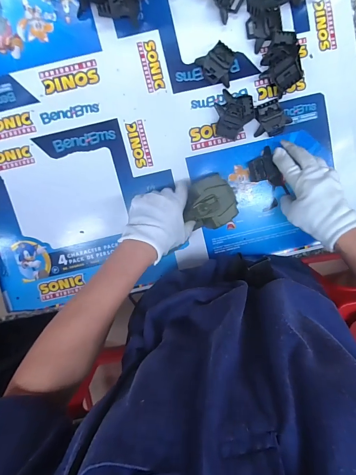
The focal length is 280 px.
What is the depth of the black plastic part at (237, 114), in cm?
47.9
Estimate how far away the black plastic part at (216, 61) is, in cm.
46.7
